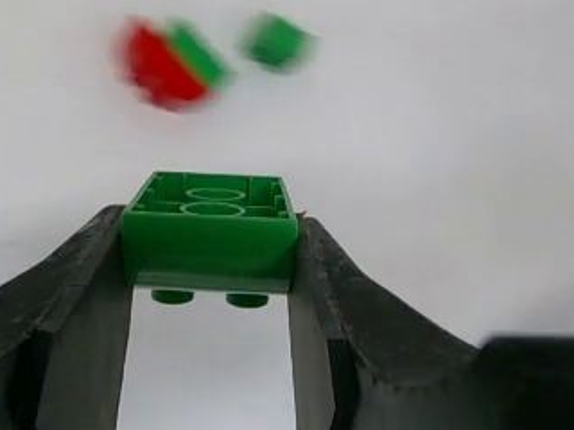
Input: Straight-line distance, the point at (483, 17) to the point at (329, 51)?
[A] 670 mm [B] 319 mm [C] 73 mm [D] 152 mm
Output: D
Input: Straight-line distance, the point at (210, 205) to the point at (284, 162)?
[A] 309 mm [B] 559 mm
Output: A
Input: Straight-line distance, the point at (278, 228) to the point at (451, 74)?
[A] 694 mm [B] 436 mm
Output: B
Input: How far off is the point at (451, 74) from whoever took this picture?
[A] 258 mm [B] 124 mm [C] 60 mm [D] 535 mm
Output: D
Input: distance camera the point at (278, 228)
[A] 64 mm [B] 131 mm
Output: B
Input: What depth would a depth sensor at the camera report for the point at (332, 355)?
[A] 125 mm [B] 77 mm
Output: B
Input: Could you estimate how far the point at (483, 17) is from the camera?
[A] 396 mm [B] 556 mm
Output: B
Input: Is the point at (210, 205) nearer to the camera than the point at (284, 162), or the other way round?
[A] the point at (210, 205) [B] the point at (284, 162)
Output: A
